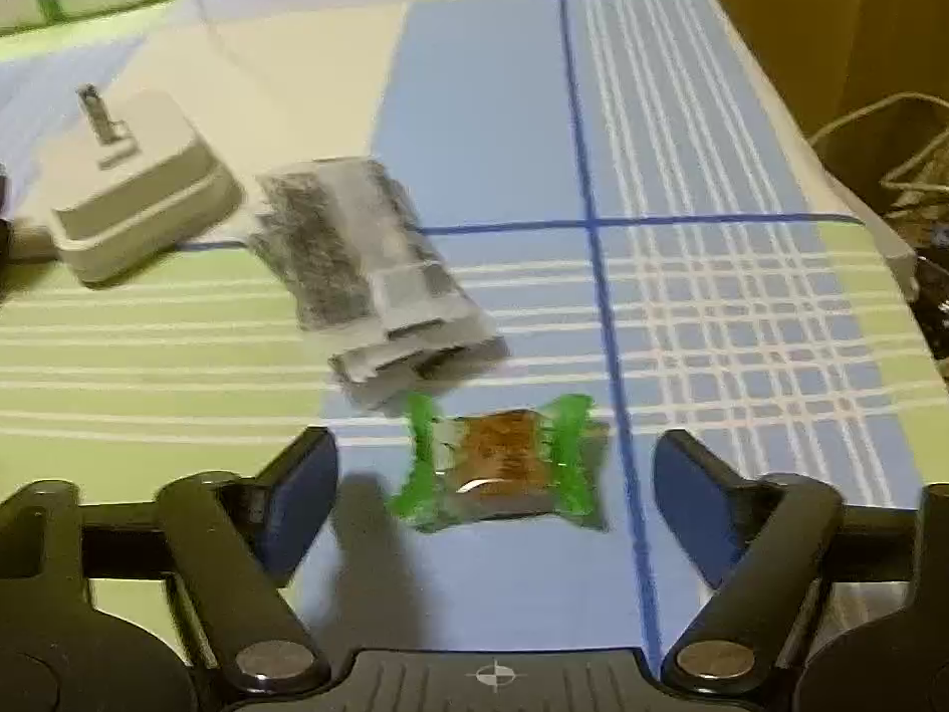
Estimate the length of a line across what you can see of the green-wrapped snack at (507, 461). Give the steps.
Actual span ≈ 3.8 cm
Edge pixels: (412, 462), (584, 461)
Apparent span = √((584 - 412)² + (462 - 461)²) = 172 px
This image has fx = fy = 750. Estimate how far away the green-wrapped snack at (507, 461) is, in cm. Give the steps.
Depth = focal length × actual span / apparent span = 750 × 3.8 / 172 = 16.6 cm
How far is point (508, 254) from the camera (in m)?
0.226
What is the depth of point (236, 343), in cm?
20.7
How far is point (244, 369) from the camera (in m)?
0.199
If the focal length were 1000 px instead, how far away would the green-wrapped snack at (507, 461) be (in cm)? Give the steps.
Depth = focal length × actual span / apparent span = 1000 × 3.8 / 172 = 22.1 cm
